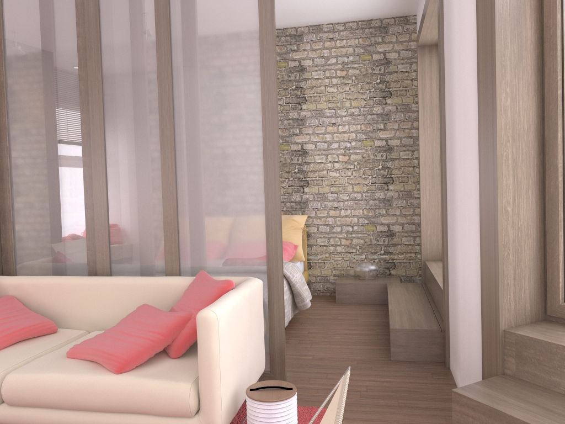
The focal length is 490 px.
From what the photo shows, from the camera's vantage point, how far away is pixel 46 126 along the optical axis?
11.5ft

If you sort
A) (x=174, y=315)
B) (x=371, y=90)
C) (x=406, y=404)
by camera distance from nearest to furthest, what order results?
(x=174, y=315), (x=406, y=404), (x=371, y=90)

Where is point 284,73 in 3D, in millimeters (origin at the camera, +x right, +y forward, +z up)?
(23, 5919, 1678)

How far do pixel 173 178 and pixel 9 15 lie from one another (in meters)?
1.76

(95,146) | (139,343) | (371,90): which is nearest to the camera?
(139,343)

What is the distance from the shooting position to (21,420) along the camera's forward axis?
2.33 metres

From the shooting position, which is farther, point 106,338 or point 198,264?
point 198,264

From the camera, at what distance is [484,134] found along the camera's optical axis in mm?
2656

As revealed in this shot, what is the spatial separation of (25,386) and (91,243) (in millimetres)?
1327

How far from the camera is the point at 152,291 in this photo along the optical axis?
3028mm

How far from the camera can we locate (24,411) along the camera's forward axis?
7.65 feet

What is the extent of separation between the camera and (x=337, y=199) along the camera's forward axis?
586cm

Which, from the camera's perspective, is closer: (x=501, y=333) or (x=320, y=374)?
(x=501, y=333)

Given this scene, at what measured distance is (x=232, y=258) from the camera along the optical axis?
3186mm

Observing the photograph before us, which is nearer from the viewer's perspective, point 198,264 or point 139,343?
point 139,343

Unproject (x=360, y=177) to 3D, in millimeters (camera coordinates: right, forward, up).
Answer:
(924, 5792, 408)

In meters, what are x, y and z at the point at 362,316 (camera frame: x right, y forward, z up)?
(0.80, 4.88, -1.04)

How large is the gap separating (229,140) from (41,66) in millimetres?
1542

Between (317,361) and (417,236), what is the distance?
2.58 meters

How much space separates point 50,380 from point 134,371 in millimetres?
390

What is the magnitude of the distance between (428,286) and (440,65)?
7.78ft

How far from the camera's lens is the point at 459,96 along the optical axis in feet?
9.29

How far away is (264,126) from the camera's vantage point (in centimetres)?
309
